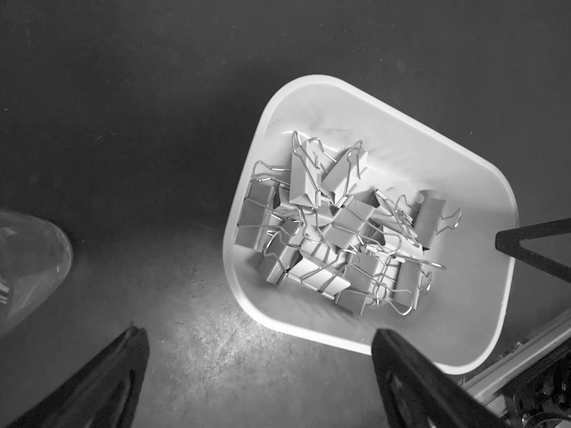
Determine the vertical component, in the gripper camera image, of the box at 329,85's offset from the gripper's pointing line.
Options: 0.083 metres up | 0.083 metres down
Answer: 0.083 metres up
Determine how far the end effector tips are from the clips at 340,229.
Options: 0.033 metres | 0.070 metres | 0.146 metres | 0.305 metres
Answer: 0.146 metres
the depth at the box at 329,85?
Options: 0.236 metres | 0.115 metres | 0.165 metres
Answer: 0.165 metres
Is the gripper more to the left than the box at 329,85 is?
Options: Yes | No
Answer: Yes
